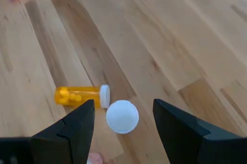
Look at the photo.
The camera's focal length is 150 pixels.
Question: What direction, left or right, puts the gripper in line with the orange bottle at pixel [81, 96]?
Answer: left

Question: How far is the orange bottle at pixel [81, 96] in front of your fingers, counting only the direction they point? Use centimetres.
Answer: 6.8 cm

